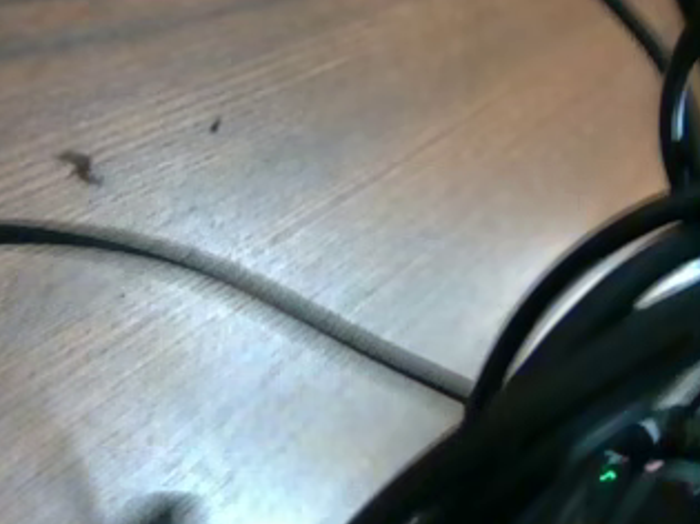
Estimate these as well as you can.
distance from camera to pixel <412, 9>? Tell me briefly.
Pixel <412, 9> sits 279 millimetres from the camera.
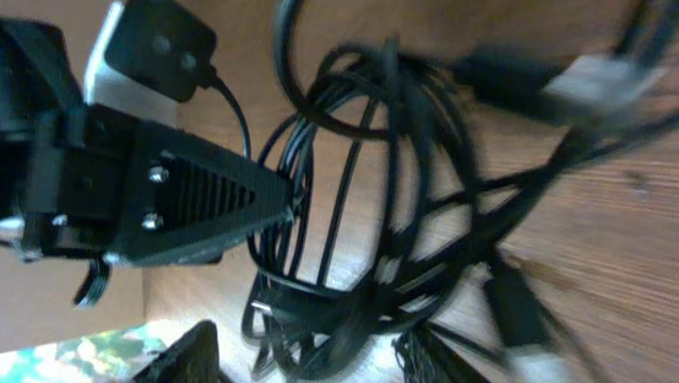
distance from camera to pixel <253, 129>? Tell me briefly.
Pixel <253, 129> sits 426 millimetres from the camera.
